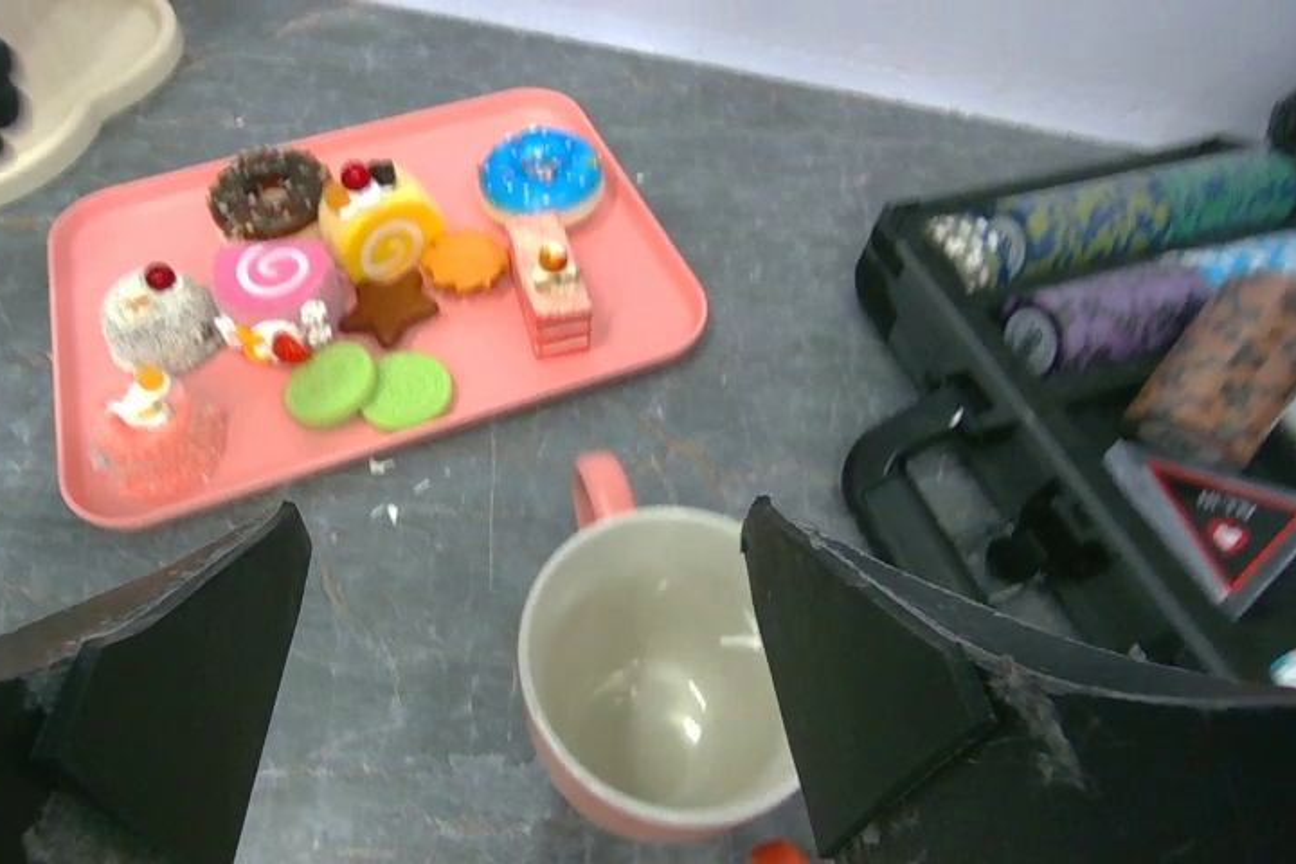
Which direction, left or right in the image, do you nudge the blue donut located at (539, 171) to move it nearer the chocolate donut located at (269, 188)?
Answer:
left
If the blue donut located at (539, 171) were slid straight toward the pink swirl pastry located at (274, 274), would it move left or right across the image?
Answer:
left
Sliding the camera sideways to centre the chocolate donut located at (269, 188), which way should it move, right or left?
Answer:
left
